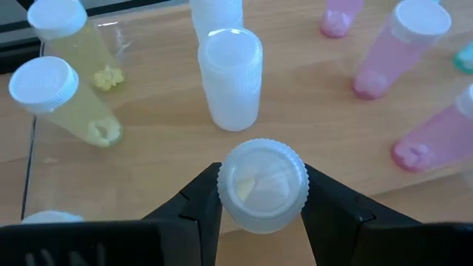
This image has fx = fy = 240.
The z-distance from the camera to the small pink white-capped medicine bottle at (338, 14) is 0.180 m.
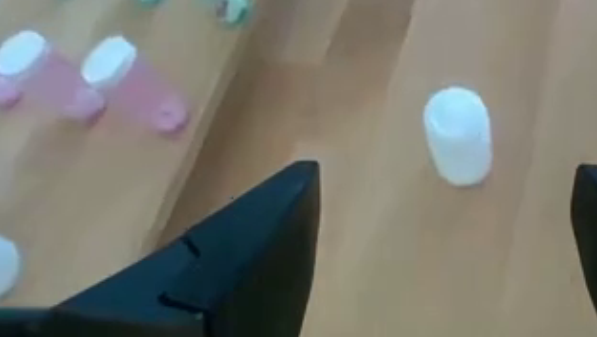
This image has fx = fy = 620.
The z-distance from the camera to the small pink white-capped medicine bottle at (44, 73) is 0.318 m.
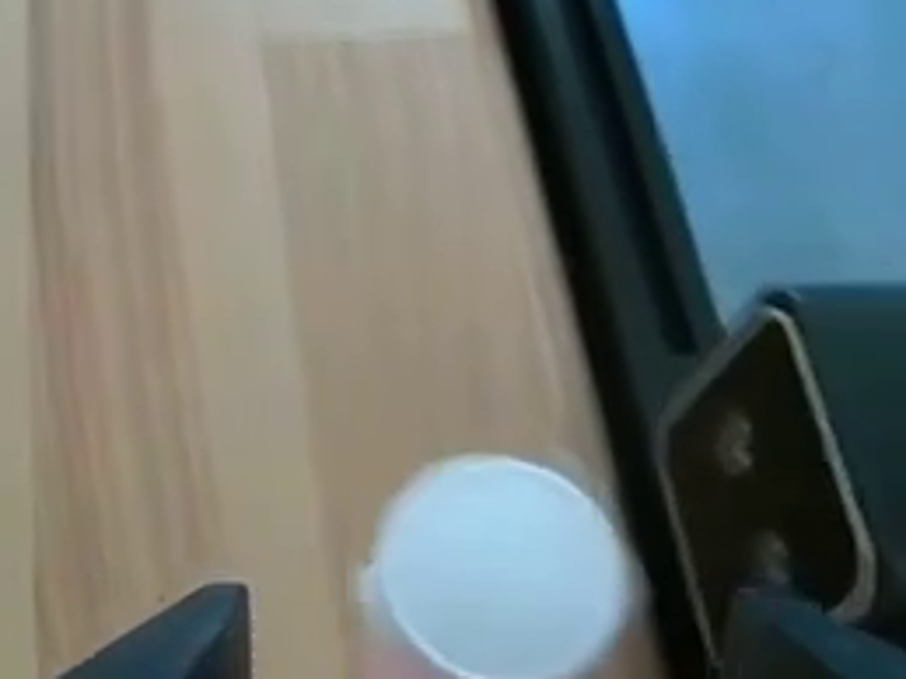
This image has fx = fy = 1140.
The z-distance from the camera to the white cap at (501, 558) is 0.123 m.
